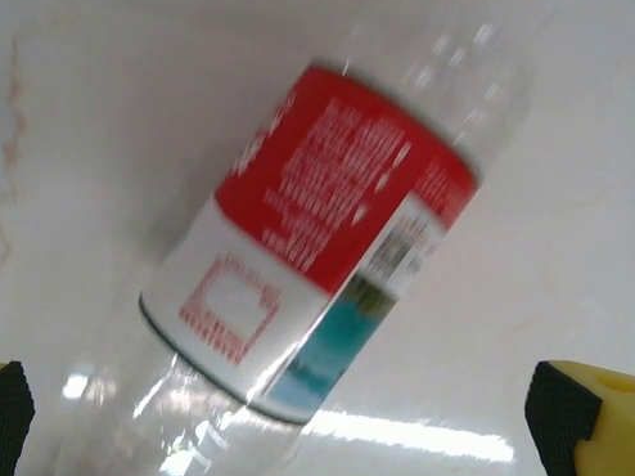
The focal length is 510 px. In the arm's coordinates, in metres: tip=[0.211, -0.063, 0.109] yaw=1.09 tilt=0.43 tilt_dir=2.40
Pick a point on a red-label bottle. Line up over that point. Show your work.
Red-label bottle: pixel (337, 225)
Spot straight below the gripper: (258, 330)
Error right in the image ≈ 0.020 m
Error up in the image ≈ 0.026 m
Image right, in the arm's axes = (cos(yaw), sin(yaw)) = (cos(1.09), sin(1.09)) = (0.462, 0.887)
Image up, in the arm's axes = (-sin(yaw), cos(yaw)) = (-0.887, 0.462)
Move = error right * image right + error up * image up = 0.020 * (0.462, 0.887) + 0.026 * (-0.887, 0.462) = (-0.014, 0.030) m
Goal = tip + move = (0.211, -0.063) + (-0.014, 0.030) = (0.197, -0.033) m
Distance to move = sqrt((-0.014)^2 + 0.030^2) = 0.033 m
Lined up to begin with (within 0.02 m)? 0.033 >= 0.02, so no
